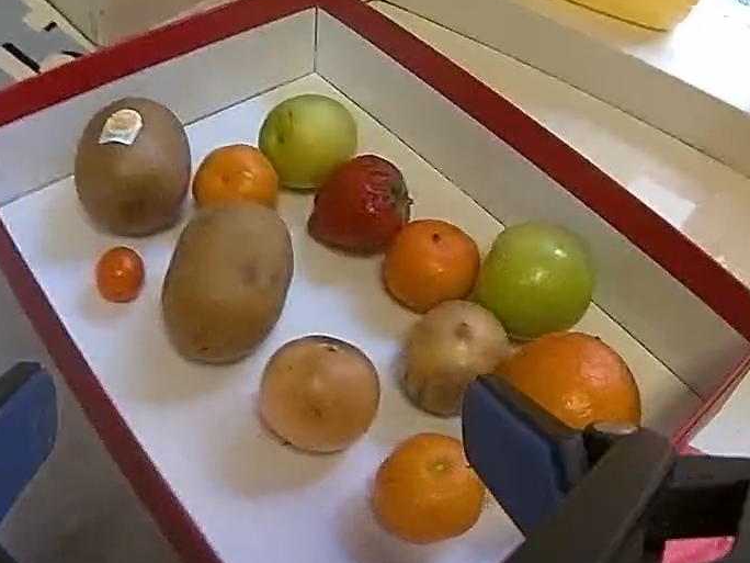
The kiwi near 134,154 and the green apple near 535,278 sit about 180 mm from each other.
Along the camera's viewing axis, the kiwi near 134,154 is 359 mm out.
The strawberry is roughly 40 mm across.
